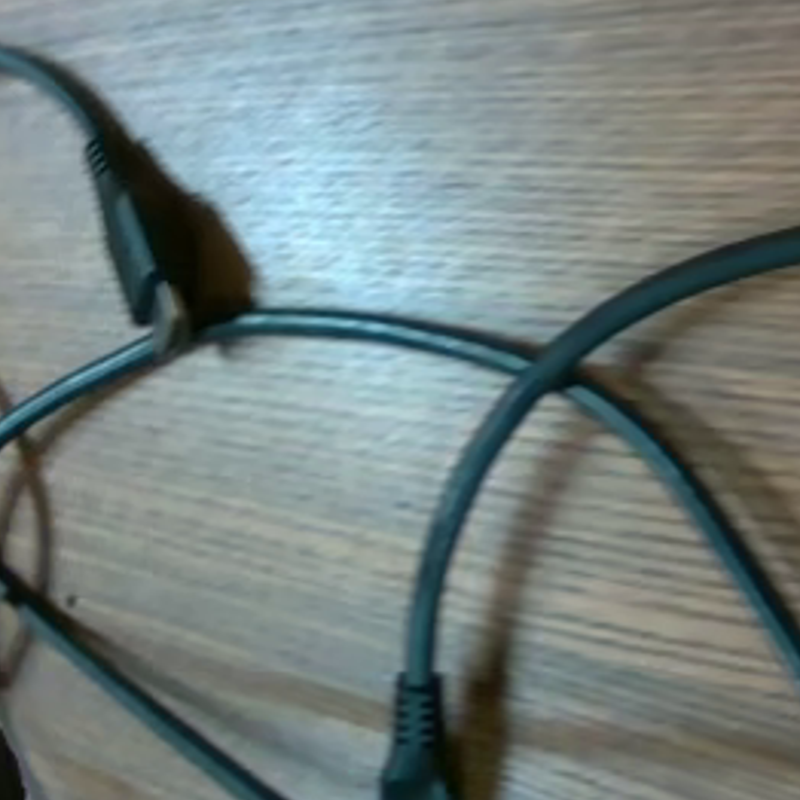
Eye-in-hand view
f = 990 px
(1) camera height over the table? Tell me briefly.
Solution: It's 6.3 inches up.
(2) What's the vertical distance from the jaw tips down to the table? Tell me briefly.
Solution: The tips are 3.2 inches up.
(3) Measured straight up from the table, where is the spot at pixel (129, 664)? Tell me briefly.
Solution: Its height is 0.0 inches.
